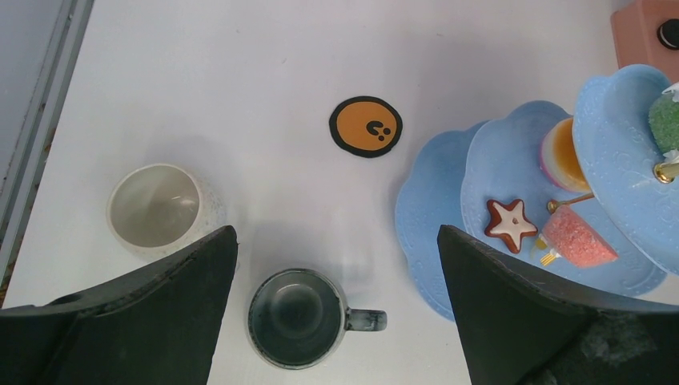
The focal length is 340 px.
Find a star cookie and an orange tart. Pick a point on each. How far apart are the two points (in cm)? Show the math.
Star cookie: pixel (509, 224), depth ≈ 29.6 cm
Orange tart: pixel (562, 156), depth ≈ 29.8 cm
Offset across the image ≈ 7.5 cm
Depth offset = 29.8 - 29.6 = 0.2 cm
Straight-line distance = √(offset across the image² + depth offset²) = √(7.5² + 0.2²) = 7.5 cm
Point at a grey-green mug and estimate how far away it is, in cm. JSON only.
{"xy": [299, 317], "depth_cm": 35.5}
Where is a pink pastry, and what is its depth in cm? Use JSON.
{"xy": [580, 241], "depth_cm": 26.2}
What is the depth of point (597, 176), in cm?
20.8
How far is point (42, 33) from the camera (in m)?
0.41
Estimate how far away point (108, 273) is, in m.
0.35
